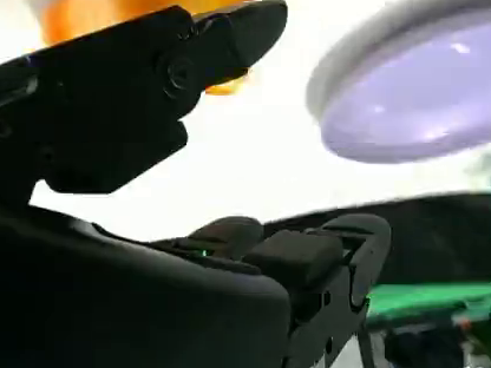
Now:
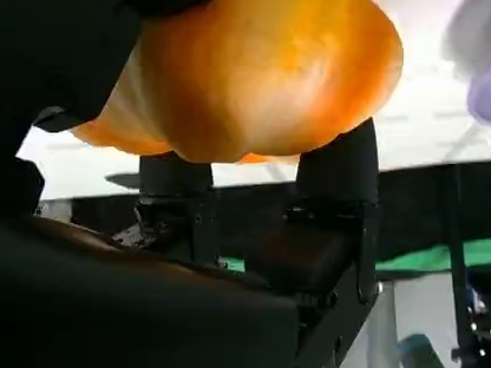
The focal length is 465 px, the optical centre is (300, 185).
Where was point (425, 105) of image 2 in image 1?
[303, 151]
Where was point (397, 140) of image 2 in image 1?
[290, 186]
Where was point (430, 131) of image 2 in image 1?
[312, 176]
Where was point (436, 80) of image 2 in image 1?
[306, 130]
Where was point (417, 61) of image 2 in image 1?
[290, 116]
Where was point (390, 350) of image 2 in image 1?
out of view
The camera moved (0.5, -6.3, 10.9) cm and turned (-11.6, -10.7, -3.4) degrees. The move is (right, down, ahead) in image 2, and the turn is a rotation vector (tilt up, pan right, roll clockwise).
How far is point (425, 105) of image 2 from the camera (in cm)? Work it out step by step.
Same point in image 1: (303, 151)
Lens distortion: small
With the camera's turn undone = (303, 151) rotated by (11.6, 10.7, 3.4) degrees = (398, 55)
Parallax in y = 55 - 105 = -50 px
Pixels from centre = 55 - 185 = -130 px
Depth = (focal length × move down - pixels from centre × move ahead) / parallax = (465 × (-6.3) - (-130) × 10.9) / (-50) = (-2929.5 - (-1417)) / (-50) = -1512.5 / (-50) = 30.2 cm
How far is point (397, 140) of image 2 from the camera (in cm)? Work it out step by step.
Same point in image 1: (290, 186)
Lens distortion: small
With the camera's turn undone = (290, 186) rotated by (11.6, 10.7, 3.4) degrees = (381, 92)
Parallax in y = 92 - 140 = -48 px
Pixels from centre = 92 - 185 = -93 px
Depth = (focal length × move down - pixels from centre × move ahead) / parallax = (465 × (-6.3) - (-93) × 10.9) / (-48) = (-2929.5 - (-1013.7)) / (-48) = -1915.8 / (-48) = 39.9 cm
